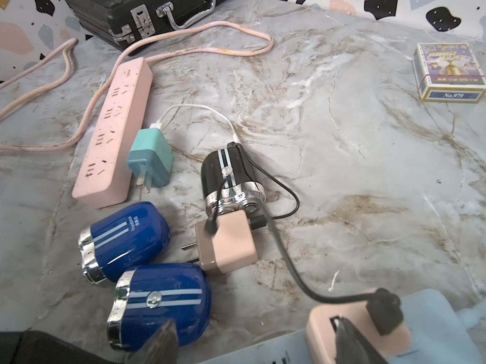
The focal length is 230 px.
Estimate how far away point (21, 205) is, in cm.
26.3
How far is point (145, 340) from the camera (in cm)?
15.5
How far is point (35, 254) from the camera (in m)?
0.23
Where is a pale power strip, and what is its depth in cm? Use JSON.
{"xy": [102, 184], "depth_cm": 22.4}
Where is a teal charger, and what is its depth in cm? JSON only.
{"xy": [150, 155], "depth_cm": 22.4}
